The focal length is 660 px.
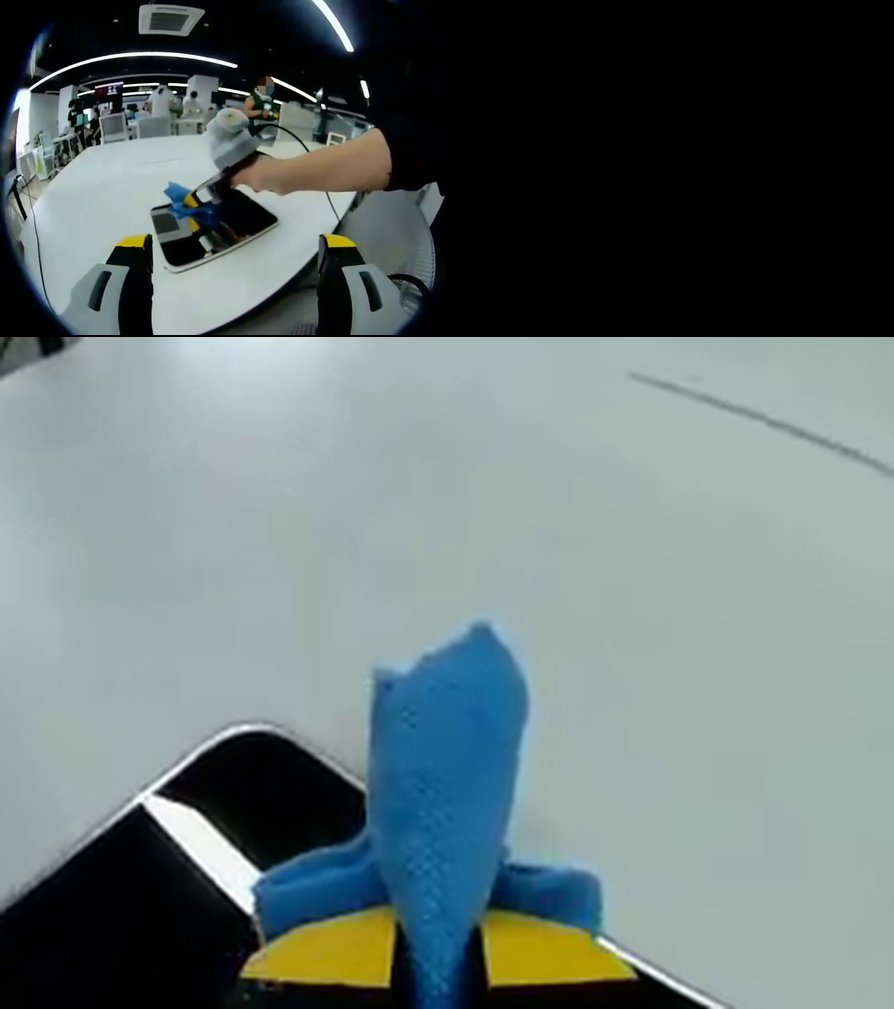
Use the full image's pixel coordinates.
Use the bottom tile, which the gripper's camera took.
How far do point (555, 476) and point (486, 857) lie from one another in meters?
0.209

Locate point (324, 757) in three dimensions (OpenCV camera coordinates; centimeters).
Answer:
(-3.2, 2.2, 16.8)

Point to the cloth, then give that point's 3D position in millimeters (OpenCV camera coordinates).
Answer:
(442,772), at (-1, 18, 119)

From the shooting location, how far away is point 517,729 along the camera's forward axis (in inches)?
5.21

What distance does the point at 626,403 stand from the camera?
1.114ft

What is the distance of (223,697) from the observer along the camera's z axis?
0.623 ft

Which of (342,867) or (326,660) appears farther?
(326,660)

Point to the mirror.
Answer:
(89, 978)

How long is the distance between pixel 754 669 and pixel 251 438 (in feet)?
0.856

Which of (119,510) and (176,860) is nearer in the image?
(176,860)

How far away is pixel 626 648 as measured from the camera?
0.668 ft

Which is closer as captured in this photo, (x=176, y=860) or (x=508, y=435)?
(x=176, y=860)

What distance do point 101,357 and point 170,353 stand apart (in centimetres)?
7.7

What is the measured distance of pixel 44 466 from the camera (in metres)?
0.307

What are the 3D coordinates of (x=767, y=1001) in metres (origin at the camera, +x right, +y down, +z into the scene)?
(0.072, 0.075, 0.123)

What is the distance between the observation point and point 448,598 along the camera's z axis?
221mm

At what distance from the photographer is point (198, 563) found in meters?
0.237

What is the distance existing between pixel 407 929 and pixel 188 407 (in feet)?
1.160

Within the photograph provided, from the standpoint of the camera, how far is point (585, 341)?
1.391ft
